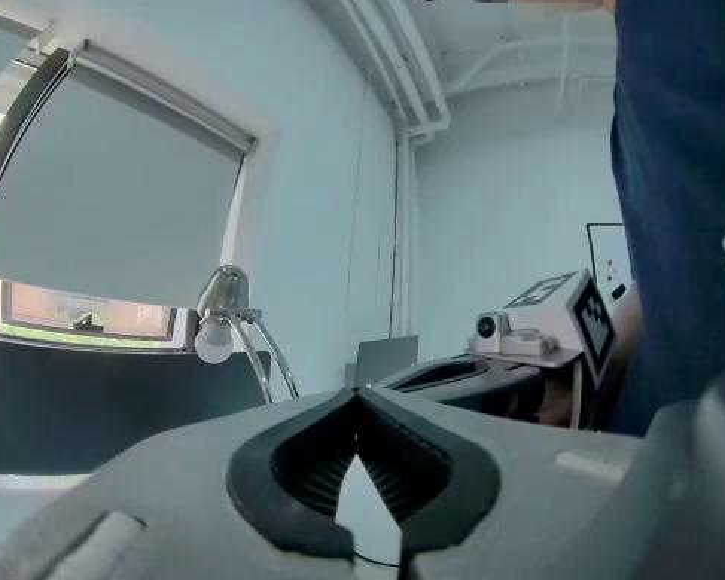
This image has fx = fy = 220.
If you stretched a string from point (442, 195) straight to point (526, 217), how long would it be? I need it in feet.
around 2 feet

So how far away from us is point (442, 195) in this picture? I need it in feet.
around 6 feet

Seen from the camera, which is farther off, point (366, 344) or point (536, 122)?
point (536, 122)

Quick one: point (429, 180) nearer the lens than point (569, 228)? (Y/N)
N

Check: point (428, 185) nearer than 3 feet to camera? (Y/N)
N

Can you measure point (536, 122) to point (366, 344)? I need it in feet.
around 8 feet

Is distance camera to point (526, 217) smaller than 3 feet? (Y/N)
N

